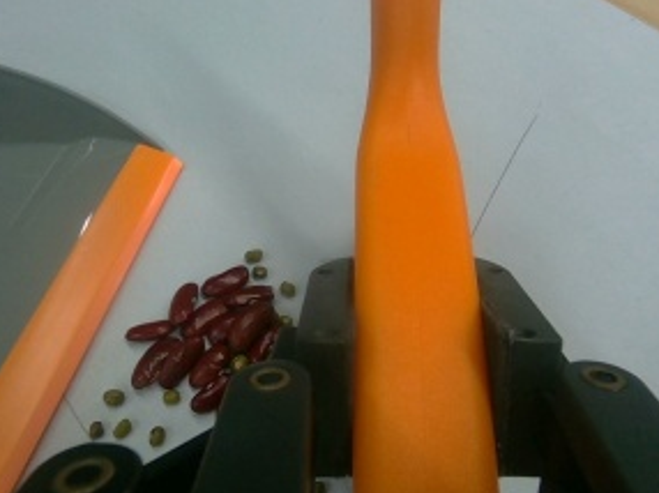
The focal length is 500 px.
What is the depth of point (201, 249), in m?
0.17
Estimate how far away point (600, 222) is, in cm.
18.6
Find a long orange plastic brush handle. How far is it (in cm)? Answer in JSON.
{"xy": [425, 473], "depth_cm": 7.3}
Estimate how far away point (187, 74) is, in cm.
21.1
